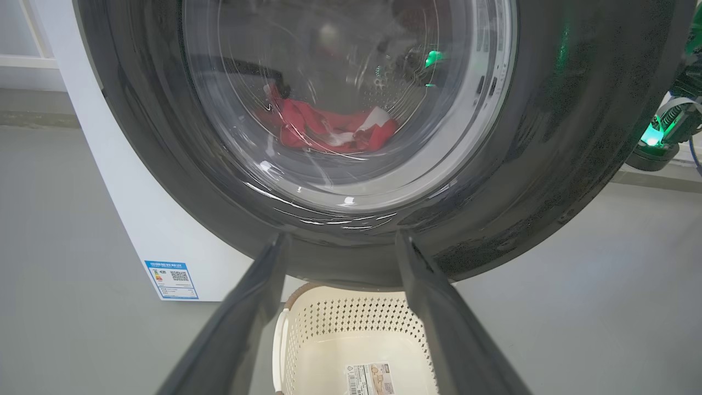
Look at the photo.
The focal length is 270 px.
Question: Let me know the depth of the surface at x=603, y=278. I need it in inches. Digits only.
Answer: 27.2

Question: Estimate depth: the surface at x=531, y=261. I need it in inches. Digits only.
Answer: 27.8

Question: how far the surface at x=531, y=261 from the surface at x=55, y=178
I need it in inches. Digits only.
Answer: 51.5

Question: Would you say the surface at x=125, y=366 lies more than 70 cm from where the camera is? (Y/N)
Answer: N

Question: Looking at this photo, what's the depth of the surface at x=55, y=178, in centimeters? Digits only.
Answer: 69.3

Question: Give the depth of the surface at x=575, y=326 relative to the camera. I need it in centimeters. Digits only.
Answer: 56.3

